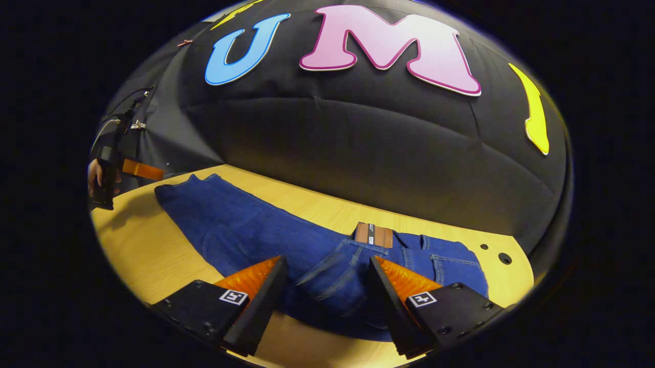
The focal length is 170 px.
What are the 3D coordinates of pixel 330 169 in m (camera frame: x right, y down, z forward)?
(0.004, -0.050, 0.397)

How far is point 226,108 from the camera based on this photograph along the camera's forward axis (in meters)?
0.410

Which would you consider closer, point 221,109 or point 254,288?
point 254,288

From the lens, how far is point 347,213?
36.8 centimetres

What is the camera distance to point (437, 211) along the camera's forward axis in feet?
1.090

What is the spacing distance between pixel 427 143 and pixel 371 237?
0.227 m

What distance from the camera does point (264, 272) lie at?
10.6cm

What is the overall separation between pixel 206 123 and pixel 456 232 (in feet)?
3.157

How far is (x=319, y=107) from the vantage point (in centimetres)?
31.3

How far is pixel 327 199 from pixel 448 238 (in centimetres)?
32.3

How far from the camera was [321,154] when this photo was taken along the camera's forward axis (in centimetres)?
38.0

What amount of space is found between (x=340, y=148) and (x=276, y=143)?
18.6 cm

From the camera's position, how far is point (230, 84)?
1.143ft

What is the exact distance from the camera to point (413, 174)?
0.313 m

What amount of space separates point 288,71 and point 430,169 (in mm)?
404

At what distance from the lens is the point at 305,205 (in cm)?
38.5

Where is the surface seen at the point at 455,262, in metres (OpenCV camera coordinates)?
(0.190, 0.127, 0.163)

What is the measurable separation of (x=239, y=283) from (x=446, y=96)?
40.7cm

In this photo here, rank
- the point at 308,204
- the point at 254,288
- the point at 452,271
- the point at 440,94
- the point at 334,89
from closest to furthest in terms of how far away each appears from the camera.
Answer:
the point at 254,288 < the point at 452,271 < the point at 440,94 < the point at 334,89 < the point at 308,204

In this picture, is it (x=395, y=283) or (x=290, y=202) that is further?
(x=290, y=202)

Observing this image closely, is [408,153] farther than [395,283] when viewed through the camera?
Yes

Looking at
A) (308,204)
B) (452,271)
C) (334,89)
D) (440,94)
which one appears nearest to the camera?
(452,271)

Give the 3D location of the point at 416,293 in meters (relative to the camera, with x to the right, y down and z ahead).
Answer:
(0.056, 0.075, 0.071)
